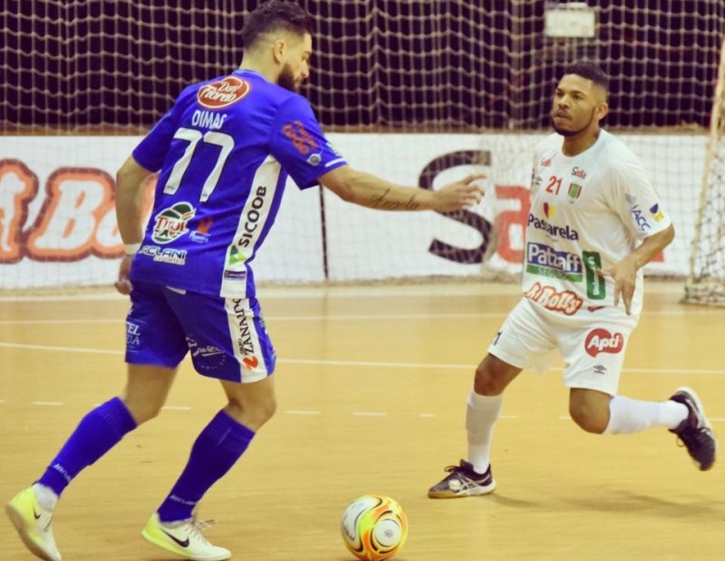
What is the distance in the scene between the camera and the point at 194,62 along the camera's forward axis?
1160 inches

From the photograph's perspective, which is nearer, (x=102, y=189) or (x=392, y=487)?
(x=392, y=487)

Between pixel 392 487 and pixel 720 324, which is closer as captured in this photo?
pixel 392 487

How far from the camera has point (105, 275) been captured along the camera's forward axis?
2603 centimetres

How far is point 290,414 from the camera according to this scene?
48.2 feet

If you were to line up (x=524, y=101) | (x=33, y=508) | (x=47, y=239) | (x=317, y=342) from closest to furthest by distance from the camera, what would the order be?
1. (x=33, y=508)
2. (x=317, y=342)
3. (x=47, y=239)
4. (x=524, y=101)

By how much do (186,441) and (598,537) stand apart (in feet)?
12.9

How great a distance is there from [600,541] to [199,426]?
474cm

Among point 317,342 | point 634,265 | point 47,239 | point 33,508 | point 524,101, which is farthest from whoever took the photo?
point 524,101

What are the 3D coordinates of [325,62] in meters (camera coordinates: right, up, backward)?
(-0.47, 2.81, -33.09)

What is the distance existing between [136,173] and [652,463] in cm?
397

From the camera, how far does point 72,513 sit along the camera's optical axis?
33.8 feet

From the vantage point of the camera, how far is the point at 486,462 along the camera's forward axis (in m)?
11.2

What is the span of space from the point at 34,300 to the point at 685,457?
1332 centimetres

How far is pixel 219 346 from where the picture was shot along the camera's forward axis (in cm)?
873

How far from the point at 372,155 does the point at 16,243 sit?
440 cm

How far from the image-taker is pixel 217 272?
8.66 metres

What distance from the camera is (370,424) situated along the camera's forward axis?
46.2 feet

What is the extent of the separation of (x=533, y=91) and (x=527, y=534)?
23265mm

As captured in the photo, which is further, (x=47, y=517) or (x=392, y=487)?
(x=392, y=487)

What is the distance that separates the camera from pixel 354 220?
90.0 feet

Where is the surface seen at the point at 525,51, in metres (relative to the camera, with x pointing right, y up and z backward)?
(2.11, 2.98, -33.47)

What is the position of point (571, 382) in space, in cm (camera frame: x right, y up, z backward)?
(87, -42, -1073)
